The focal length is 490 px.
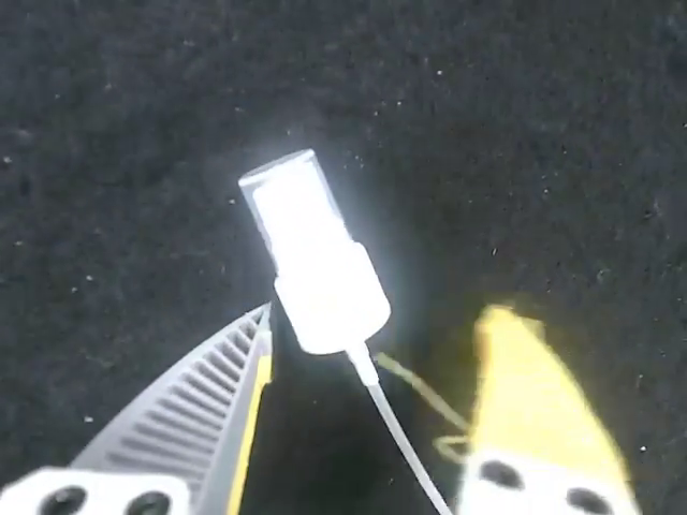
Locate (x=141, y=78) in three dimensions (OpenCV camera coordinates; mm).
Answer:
(-40, -37, 104)

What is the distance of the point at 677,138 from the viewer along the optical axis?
0.154 metres

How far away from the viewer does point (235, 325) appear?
0.114 meters

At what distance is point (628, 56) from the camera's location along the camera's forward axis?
143mm

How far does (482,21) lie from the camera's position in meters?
0.126

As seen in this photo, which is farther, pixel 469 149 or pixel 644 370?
pixel 644 370

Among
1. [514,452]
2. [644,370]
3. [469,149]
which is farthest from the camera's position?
[644,370]

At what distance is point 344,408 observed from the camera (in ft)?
0.432

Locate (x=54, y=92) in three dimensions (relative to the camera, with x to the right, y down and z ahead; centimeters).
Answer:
(-5.6, -3.2, 9.9)

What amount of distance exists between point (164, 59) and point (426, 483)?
0.132 m

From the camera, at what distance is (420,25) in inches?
4.76

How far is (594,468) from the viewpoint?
77 mm

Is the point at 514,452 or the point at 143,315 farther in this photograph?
the point at 143,315

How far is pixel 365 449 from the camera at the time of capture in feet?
0.447

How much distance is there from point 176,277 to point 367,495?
83 millimetres

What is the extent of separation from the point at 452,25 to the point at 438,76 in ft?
0.043

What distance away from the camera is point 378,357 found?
0.132 metres

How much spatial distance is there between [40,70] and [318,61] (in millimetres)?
58

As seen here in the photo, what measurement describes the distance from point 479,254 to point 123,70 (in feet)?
0.325

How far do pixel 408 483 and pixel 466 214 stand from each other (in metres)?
0.079

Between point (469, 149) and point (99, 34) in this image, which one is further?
point (469, 149)

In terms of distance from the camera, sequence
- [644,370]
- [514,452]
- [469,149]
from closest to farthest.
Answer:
[514,452] < [469,149] < [644,370]

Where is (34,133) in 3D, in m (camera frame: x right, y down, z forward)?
(-0.060, -0.024, 0.099)
